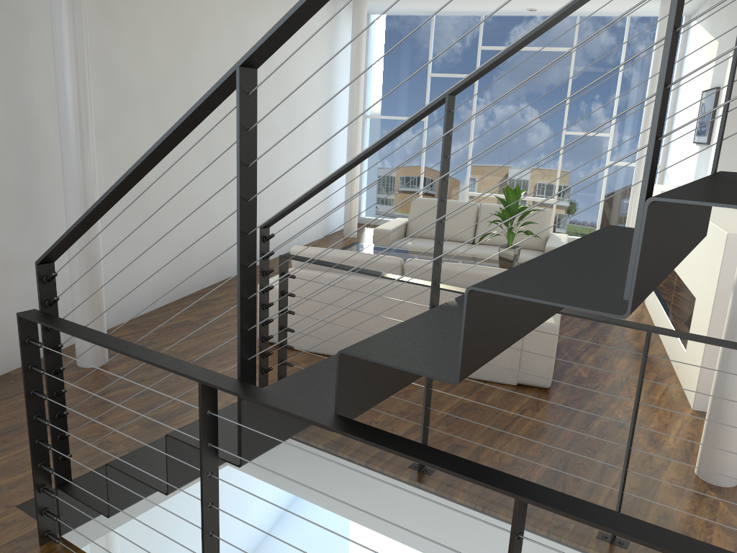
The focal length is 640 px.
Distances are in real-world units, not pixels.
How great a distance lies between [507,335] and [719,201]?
0.48 meters

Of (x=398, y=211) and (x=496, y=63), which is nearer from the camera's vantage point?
(x=496, y=63)

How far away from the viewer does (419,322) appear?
53.8 inches

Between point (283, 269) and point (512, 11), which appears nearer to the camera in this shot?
point (283, 269)

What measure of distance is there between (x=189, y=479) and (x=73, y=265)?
5.85 feet

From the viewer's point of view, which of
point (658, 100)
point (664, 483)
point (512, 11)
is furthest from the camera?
point (512, 11)

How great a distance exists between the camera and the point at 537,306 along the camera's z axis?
1341 mm

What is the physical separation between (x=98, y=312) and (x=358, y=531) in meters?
4.14

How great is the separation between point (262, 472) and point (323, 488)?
33cm

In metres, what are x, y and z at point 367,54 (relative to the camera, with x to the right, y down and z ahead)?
(-0.01, -2.77, 7.40)

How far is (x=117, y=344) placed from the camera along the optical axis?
1489 mm

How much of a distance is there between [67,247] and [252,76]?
783 millimetres

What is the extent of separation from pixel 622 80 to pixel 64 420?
659 centimetres

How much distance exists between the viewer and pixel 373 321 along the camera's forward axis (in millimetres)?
3327

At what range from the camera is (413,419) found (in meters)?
2.77

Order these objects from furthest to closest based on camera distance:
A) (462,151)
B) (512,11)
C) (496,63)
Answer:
(462,151), (512,11), (496,63)

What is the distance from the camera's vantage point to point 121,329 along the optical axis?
146 inches

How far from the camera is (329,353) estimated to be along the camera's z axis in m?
3.45

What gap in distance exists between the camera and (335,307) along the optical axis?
3.37m

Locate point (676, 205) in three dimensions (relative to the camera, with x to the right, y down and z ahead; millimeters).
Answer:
(518, -147, 1071)

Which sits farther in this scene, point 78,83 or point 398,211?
point 398,211

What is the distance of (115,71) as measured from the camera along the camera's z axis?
3482mm

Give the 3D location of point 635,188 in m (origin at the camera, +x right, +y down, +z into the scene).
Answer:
(2.50, -0.98, 5.99)
